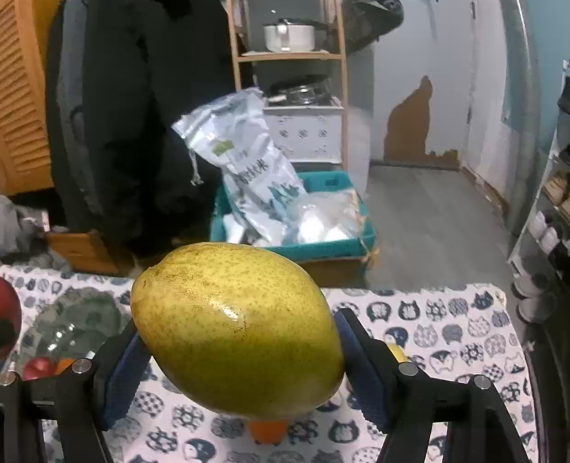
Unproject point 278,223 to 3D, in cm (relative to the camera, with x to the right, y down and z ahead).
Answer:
(-1.4, -1.8, 63.1)

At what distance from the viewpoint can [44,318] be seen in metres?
0.364

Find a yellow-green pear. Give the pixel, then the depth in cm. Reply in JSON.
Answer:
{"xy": [239, 331], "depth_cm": 7.6}

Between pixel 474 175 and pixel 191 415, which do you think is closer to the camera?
pixel 191 415

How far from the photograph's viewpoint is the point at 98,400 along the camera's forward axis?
55 millimetres

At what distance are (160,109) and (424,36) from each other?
1.465 meters

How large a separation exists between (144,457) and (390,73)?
174.0 cm

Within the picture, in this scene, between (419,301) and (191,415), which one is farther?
(419,301)

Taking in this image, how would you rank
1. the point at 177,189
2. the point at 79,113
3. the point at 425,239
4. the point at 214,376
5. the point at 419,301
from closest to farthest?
1. the point at 214,376
2. the point at 419,301
3. the point at 79,113
4. the point at 177,189
5. the point at 425,239

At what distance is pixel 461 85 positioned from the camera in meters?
1.285

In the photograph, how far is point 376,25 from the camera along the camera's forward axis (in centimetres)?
61.0

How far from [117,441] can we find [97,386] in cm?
31.1

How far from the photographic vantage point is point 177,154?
62.2 cm

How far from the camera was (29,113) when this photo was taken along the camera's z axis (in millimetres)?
521

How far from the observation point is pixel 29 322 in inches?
14.82

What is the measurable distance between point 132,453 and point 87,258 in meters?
0.880

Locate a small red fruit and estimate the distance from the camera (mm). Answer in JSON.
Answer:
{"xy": [38, 368], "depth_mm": 259}

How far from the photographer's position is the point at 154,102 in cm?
54.0

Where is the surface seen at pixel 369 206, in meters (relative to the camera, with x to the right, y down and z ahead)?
(0.406, -0.121, 1.311)
